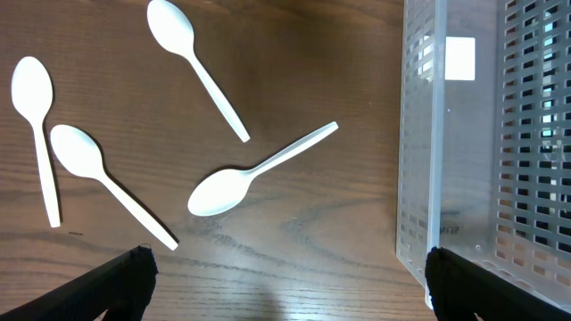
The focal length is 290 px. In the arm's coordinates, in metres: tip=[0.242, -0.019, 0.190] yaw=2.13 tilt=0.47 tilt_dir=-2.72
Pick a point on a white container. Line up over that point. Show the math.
White container: at (484, 157)
Spot straight below the gripper: (273, 194)
Offset right in the picture ≈ 0.226 m
Offset up in the picture ≈ 0.041 m
Picture right, in the arm's axes = (cos(yaw), sin(yaw)) = (cos(2.13), sin(2.13)) = (-0.531, 0.848)
Picture up, in the arm's axes = (-sin(yaw), cos(yaw)) = (-0.848, -0.531)
Move = offset right × picture right + offset up × picture up = 0.226 × (-0.531, 0.848) + 0.041 × (-0.848, -0.531) = (-0.155, 0.170) m
Target = tip + move = (0.242, -0.019) + (-0.155, 0.170) = (0.087, 0.151) m
Distance to move = √((-0.155)² + 0.170²) = 0.230 m
Lined up to begin with (within 0.02 m)? 0.230 ≥ 0.02, so no
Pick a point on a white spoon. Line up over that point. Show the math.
White spoon: at (76, 148)
Spot straight below the gripper: (273, 194)
Offset right in the picture ≈ -0.196 m
Offset up in the picture ≈ 0.043 m
Picture right, in the arm's axes = (cos(yaw), sin(yaw)) = (cos(2.13), sin(2.13)) = (-0.531, 0.848)
Picture up, in the arm's axes = (-sin(yaw), cos(yaw)) = (-0.848, -0.531)
Move = offset right × picture right + offset up × picture up = -0.196 × (-0.531, 0.848) + 0.043 × (-0.848, -0.531) = (0.068, -0.189) m
Target = tip + move = (0.242, -0.019) + (0.068, -0.189) = (0.310, -0.208) m
Distance to move = √(0.068² + (-0.189)²) = 0.201 m
Lined up to begin with (within 0.02 m)? 0.201 ≥ 0.02, so no
